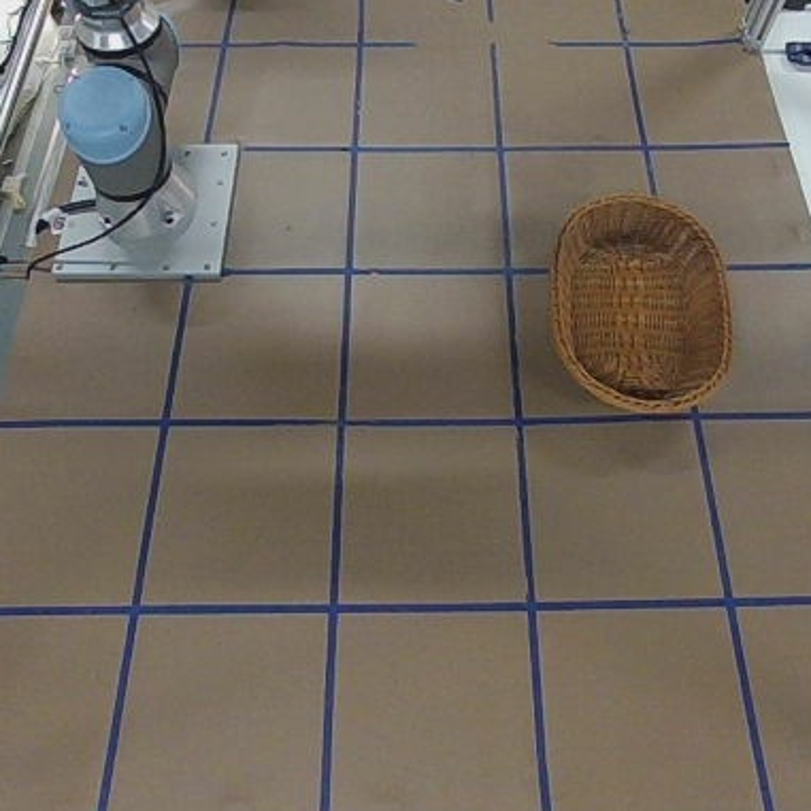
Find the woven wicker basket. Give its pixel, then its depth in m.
(654, 267), 1.162 m
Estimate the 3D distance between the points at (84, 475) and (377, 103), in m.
0.751
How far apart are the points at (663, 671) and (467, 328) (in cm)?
49.9
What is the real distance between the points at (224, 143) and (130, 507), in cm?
60.7
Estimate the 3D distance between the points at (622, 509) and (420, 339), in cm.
35.7
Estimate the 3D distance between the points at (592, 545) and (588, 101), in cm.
75.4
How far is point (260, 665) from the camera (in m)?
0.916
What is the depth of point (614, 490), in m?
1.015
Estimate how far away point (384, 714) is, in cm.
89.1
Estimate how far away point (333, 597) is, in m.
0.953
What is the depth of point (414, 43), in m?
1.420
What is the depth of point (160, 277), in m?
1.178
